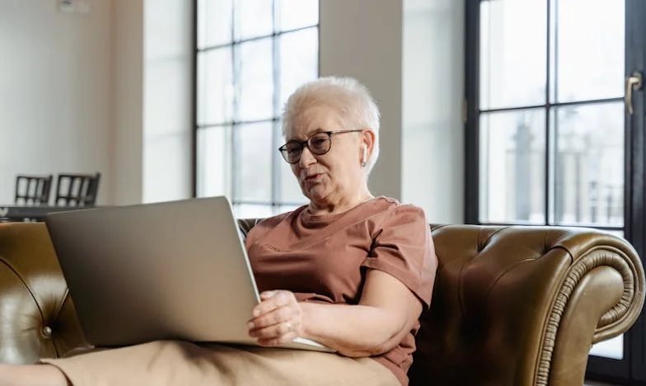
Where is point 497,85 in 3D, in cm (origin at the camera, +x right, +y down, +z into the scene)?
(79, -49, 405)

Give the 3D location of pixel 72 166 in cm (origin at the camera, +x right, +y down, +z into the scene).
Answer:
(-194, -21, 689)

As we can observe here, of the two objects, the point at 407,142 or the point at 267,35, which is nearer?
the point at 407,142

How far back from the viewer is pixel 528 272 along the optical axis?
1.70 m

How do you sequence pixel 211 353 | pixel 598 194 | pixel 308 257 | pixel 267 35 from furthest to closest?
pixel 267 35 → pixel 598 194 → pixel 308 257 → pixel 211 353

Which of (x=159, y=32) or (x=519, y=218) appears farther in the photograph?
(x=159, y=32)

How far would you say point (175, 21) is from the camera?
20.8 ft

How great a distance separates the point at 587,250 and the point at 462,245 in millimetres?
318

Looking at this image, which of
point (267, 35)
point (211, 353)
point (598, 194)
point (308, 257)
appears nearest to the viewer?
point (211, 353)

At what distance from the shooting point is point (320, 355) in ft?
5.32

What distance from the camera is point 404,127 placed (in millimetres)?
4055

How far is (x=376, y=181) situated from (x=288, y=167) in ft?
3.97

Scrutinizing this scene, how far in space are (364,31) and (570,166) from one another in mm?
1202

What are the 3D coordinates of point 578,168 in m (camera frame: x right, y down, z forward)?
(1.07, -0.10, 3.73)

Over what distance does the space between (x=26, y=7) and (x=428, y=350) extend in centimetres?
580

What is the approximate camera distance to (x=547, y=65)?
151 inches

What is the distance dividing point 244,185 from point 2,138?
208 centimetres

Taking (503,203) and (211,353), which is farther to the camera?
(503,203)

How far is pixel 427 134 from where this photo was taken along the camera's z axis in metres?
4.11

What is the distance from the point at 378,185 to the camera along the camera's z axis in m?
4.21

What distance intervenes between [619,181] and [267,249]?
2073 mm

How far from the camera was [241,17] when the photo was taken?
230 inches

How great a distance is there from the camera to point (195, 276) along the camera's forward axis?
150 centimetres
